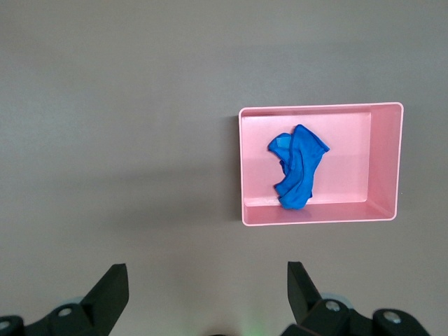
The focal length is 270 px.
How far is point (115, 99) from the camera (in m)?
0.616
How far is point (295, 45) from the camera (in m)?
0.594
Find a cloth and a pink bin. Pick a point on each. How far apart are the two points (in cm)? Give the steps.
Cloth: pixel (297, 166), depth ≈ 60.6 cm
Pink bin: pixel (388, 161), depth ≈ 56.7 cm
Difference in the image plane ≈ 18.5 cm
Depth difference = 60.6 - 56.7 = 3.9 cm
Straight-line distance = √(difference in the image plane² + depth difference²) = √(18.5² + 3.9²) = 18.9 cm
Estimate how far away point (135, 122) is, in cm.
62.5
